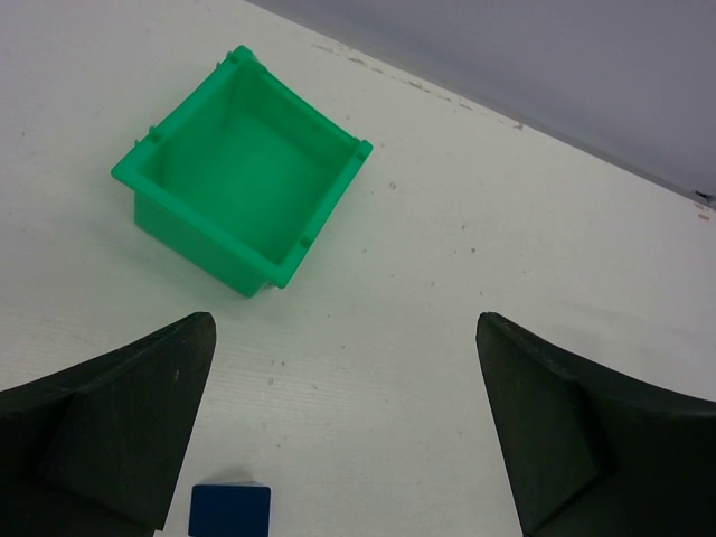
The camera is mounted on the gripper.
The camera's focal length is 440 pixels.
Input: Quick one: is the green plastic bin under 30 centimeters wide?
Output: Yep.
